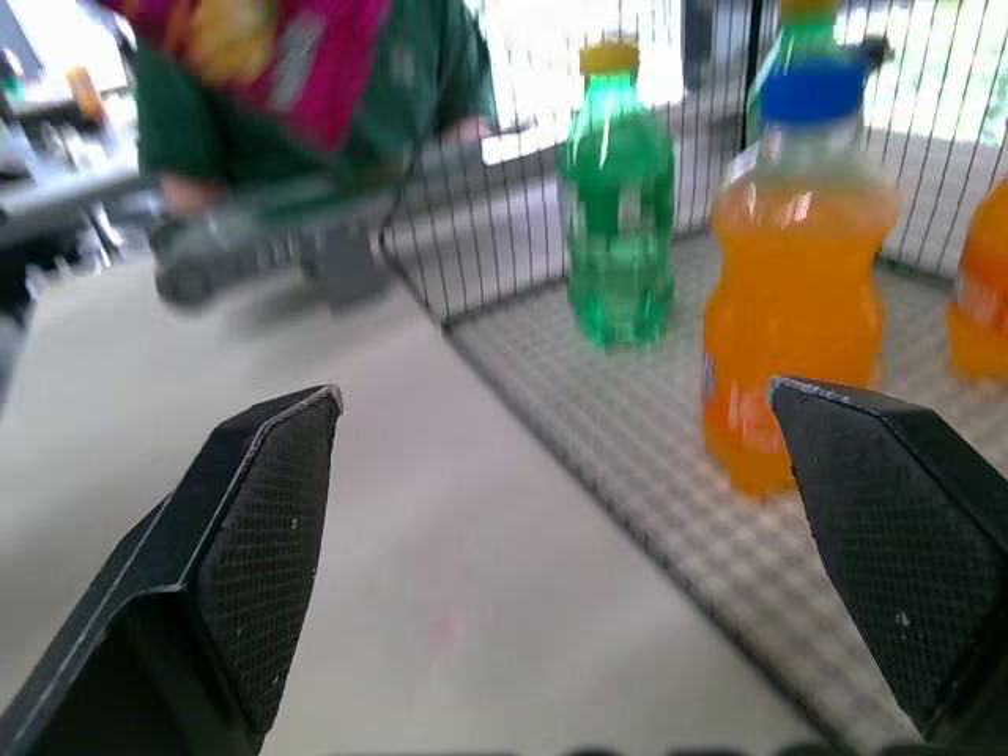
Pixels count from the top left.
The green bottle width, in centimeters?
It measures about 6.4 cm.

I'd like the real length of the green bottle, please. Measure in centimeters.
Looks like 16.8 cm.

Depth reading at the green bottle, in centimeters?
Looks like 33.8 cm.

